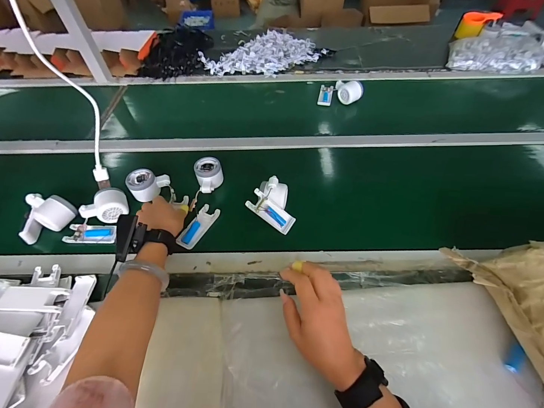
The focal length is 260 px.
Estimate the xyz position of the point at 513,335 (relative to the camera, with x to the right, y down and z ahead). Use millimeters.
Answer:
(346, 189, 377)

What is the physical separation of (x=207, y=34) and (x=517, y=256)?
123.6 cm

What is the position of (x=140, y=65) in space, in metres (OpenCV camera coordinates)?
(-0.465, -0.487, 0.928)

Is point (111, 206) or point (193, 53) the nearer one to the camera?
point (111, 206)

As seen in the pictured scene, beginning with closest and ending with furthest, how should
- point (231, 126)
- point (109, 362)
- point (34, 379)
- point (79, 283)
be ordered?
point (109, 362)
point (34, 379)
point (79, 283)
point (231, 126)

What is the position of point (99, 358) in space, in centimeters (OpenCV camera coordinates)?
(-18.3, 16.4, 27.9)

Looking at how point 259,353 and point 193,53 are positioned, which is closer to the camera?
point 259,353

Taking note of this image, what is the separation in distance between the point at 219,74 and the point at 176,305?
798 mm

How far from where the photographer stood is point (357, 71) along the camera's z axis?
0.924 m

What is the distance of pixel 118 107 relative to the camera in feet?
3.016

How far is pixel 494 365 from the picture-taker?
38.2 cm

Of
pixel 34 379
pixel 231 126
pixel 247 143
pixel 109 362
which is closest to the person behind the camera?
pixel 109 362

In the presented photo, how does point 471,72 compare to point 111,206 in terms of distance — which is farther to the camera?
point 471,72

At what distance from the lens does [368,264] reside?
1.575ft

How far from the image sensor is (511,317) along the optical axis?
36.1 cm

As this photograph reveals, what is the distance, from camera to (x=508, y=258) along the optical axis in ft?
1.183

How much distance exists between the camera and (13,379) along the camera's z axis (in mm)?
360

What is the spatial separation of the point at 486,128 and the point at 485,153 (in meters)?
0.442

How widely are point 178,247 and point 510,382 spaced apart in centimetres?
55.7

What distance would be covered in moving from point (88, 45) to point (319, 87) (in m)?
0.741

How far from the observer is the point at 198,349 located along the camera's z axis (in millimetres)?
387

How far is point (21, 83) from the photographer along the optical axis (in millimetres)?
970

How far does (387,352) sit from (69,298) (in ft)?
1.714
